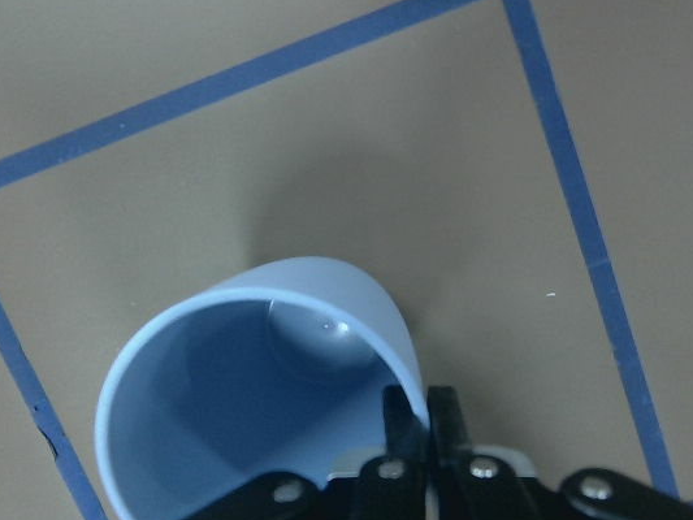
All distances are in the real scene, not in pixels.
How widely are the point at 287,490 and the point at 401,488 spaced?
20 mm

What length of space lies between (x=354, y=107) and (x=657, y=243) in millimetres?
134

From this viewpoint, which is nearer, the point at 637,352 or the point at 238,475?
the point at 238,475

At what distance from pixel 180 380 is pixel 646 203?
188 millimetres

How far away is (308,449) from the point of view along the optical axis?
20.4 centimetres

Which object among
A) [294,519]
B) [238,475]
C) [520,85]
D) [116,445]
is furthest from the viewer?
[520,85]

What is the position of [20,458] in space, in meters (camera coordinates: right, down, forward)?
(-0.142, 0.086, 0.270)

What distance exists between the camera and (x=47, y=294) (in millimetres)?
256

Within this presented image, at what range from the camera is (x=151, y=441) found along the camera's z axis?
16.9cm

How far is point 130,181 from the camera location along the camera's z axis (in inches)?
9.68

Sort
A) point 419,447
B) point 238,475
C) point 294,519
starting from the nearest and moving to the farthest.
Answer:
point 294,519, point 419,447, point 238,475

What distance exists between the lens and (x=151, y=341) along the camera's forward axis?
15.4 centimetres

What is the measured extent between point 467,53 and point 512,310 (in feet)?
0.339

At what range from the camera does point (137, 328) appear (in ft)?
0.844

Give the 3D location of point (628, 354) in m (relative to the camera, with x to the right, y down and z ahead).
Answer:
(0.119, 0.040, 0.250)

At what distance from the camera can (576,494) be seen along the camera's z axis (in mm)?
103

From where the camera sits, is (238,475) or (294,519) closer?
(294,519)

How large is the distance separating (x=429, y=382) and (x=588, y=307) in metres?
0.073

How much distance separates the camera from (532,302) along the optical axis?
24.8 centimetres

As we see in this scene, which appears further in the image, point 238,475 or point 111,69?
point 111,69

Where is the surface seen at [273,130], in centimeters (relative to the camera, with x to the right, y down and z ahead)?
(-2.8, -5.0, 24.0)

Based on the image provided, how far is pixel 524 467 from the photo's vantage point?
113mm

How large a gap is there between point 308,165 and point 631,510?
6.94 inches
